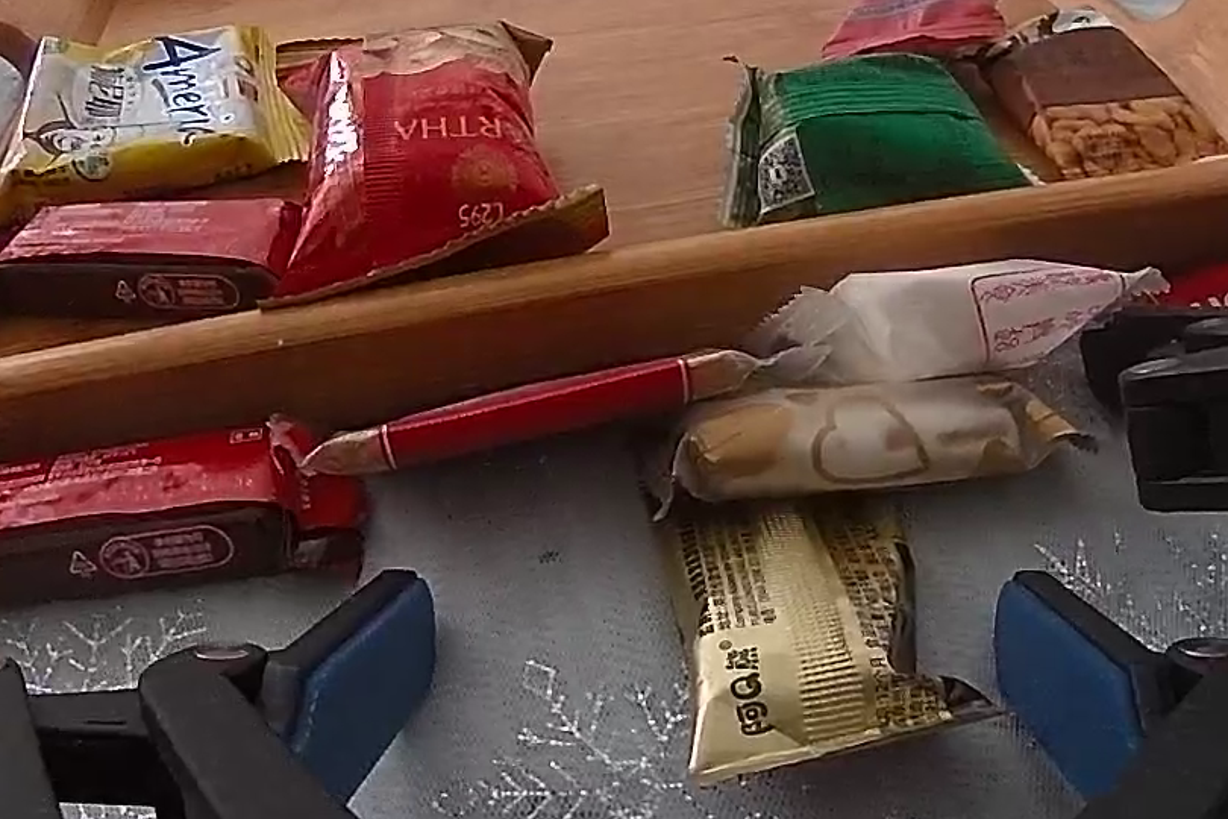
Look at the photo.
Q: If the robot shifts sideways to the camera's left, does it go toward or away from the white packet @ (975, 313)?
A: away from
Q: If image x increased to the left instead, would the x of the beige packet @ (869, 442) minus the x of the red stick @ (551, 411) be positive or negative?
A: negative
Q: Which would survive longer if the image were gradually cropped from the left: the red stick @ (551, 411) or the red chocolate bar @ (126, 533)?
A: the red stick
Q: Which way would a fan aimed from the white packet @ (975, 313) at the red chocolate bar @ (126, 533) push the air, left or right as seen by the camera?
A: left
